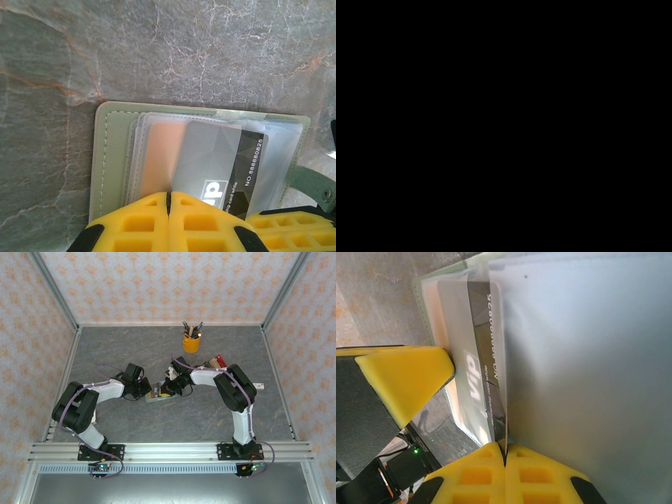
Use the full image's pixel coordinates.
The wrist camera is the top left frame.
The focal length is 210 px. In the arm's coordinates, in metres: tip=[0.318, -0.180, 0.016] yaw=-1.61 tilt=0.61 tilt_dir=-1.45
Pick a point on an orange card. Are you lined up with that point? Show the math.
Orange card: at (160, 157)
Spot straight below the gripper: (157, 192)
Gap right in the picture ≈ 0.000 m
Gap up in the picture ≈ 0.020 m
Picture right, in the arm's axes = (cos(yaw), sin(yaw)) = (cos(-1.61), sin(-1.61)) = (-0.039, -0.999)
Picture up, in the arm's axes = (-sin(yaw), cos(yaw)) = (0.999, -0.039)
Move = gap right × picture right + gap up × picture up = 0.000 × (-0.039, -0.999) + 0.020 × (0.999, -0.039) = (0.020, -0.001) m
New position = tip + move = (0.318, -0.180) + (0.020, -0.001) = (0.338, -0.181) m
Distance to move = √(0.020² + (-0.001)²) = 0.02002 m
Lined up (within 0.02 m)? 0.02002 ≥ 0.02, so no
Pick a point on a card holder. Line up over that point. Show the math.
Card holder: at (113, 152)
Spot straight below the gripper: (157, 192)
Gap right in the picture ≈ -0.020 m
Gap up in the picture ≈ 0.028 m
Picture right, in the arm's axes = (cos(yaw), sin(yaw)) = (cos(-1.61), sin(-1.61)) = (-0.039, -0.999)
Picture up, in the arm's axes = (-sin(yaw), cos(yaw)) = (0.999, -0.039)
Move = gap right × picture right + gap up × picture up = -0.020 × (-0.039, -0.999) + 0.028 × (0.999, -0.039) = (0.029, 0.019) m
New position = tip + move = (0.318, -0.180) + (0.029, 0.019) = (0.347, -0.161) m
Distance to move = √(0.029² + 0.019²) = 0.035 m
Lined up before the move (within 0.02 m)? 0.035 ≥ 0.02, so no
